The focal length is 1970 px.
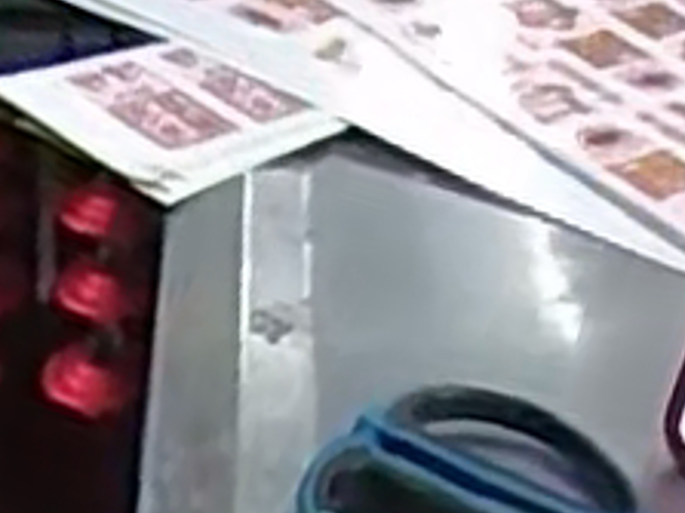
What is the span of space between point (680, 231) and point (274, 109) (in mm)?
144

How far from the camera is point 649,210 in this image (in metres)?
0.660

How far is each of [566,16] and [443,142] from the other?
0.136 metres

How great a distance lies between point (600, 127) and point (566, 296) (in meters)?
0.102

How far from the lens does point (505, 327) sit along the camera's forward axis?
607 millimetres

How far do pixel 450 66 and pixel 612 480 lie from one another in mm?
262

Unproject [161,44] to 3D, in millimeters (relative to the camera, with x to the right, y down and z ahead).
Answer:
(-63, -74, 700)

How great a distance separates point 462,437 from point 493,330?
0.086 meters

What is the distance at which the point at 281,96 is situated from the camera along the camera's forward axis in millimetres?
682

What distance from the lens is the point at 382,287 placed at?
0.618 meters

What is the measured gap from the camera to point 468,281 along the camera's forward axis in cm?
62.9

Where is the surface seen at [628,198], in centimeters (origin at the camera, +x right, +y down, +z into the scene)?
(9.7, -2.0, 66.4)

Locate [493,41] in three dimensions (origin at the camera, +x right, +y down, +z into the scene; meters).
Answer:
(0.058, -0.083, 0.754)

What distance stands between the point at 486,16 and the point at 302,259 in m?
0.212

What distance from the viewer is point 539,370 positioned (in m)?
0.583

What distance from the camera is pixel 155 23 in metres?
0.716

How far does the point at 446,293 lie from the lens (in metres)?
0.620

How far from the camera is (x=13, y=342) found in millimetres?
1307
